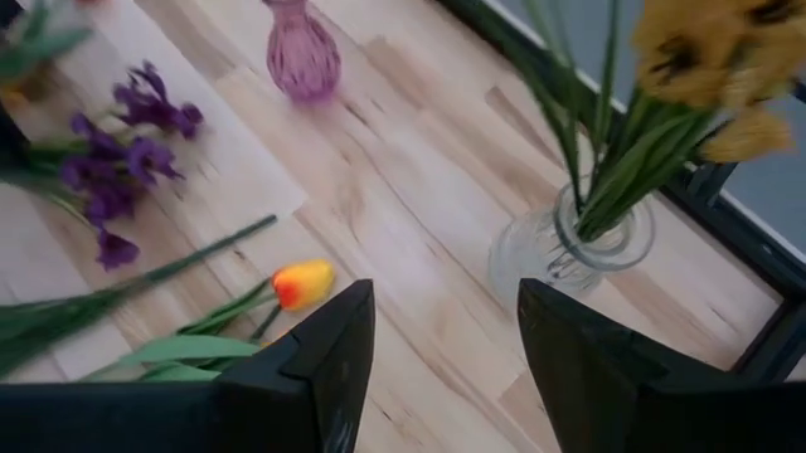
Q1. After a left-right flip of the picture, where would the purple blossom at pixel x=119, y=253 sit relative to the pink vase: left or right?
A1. right

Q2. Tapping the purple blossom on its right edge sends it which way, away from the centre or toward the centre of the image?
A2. away from the centre

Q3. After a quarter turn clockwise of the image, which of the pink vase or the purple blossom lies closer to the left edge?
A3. the purple blossom

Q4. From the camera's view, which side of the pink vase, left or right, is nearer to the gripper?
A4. right

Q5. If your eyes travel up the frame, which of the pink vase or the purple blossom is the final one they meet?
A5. the pink vase

